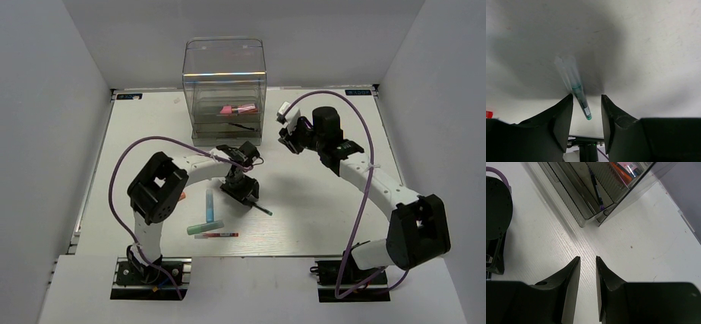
Operator: fingertips to the dark pen at x=595, y=187 under 10 centimetres?
1: Yes
2: No
Robot: 2
